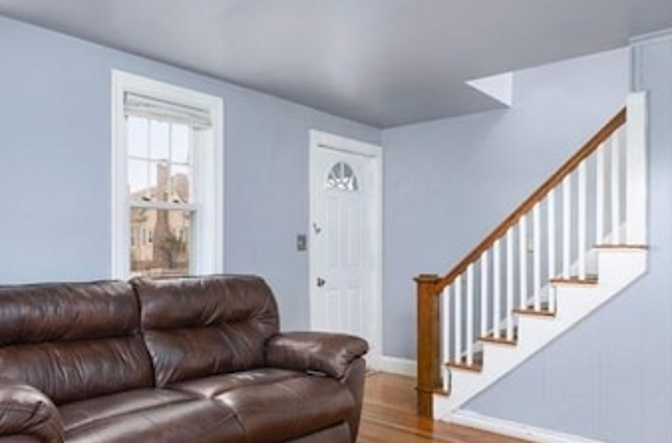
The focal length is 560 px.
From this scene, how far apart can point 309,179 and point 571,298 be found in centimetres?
210

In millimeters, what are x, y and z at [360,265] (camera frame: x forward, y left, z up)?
(5401, -195, -427)

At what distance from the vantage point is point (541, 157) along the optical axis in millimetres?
4838

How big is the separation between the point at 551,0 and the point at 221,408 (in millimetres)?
2458

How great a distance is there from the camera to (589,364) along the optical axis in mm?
3586

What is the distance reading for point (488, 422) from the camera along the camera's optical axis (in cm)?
387

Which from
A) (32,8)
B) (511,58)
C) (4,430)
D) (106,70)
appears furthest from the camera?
(511,58)

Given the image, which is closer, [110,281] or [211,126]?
[110,281]

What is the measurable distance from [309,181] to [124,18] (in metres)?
2.19

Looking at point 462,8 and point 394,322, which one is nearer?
point 462,8

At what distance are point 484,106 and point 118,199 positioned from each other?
314cm

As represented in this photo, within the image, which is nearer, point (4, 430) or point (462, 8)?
point (4, 430)

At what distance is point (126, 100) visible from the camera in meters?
3.28

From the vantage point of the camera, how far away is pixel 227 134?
156 inches

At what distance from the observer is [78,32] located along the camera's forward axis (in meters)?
2.94

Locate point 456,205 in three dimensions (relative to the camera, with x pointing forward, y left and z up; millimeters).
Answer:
(5231, -1004, 119)

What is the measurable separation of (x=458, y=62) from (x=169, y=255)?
2.21m

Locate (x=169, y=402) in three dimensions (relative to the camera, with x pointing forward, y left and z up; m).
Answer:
(2.27, 0.71, -0.78)

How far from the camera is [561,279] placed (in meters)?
3.73

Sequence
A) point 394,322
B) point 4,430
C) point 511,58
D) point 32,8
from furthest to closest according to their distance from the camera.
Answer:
point 394,322
point 511,58
point 32,8
point 4,430

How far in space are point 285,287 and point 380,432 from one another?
1.33 meters

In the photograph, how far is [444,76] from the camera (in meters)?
4.08

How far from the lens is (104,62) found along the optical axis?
3.14m
